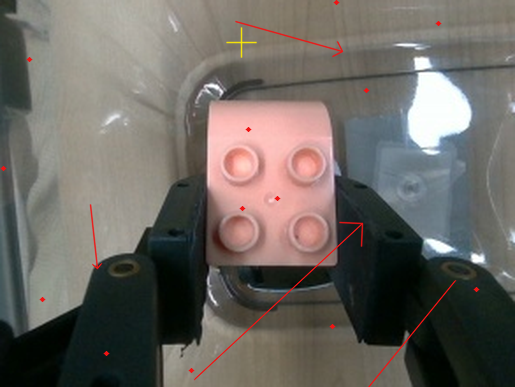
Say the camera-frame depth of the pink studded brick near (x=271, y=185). Approximately 10.6 centimetres.
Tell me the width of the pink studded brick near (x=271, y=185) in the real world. Approximately 3.5 centimetres.
